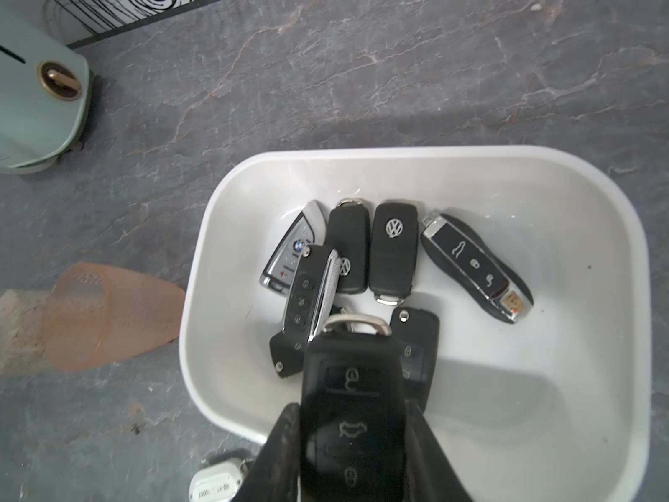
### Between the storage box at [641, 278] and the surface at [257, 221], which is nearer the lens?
the storage box at [641, 278]

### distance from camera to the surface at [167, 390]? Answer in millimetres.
278 mm

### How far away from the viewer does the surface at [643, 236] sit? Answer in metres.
0.112 m

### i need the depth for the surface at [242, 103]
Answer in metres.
0.302 m

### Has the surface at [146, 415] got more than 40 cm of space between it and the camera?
nope

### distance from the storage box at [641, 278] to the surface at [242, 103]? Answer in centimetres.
33.4 cm

